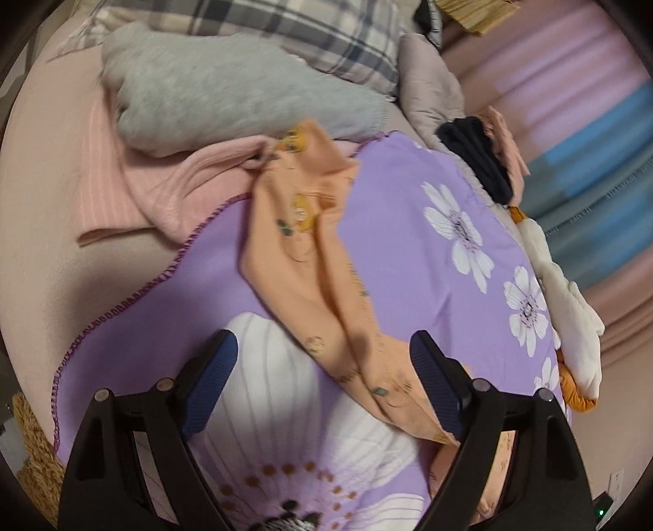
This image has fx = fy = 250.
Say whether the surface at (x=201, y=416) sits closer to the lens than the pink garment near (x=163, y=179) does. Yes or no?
yes

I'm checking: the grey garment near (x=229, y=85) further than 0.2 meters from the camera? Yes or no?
no

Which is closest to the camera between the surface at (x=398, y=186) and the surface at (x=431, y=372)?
the surface at (x=431, y=372)

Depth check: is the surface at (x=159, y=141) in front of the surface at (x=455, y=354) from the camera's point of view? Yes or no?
yes

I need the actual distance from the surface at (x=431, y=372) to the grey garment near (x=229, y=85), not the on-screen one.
0.154 meters

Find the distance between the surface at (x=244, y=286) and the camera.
0.119 meters

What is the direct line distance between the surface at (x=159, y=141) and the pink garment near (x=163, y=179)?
0.019 meters

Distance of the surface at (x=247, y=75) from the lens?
0.097 meters

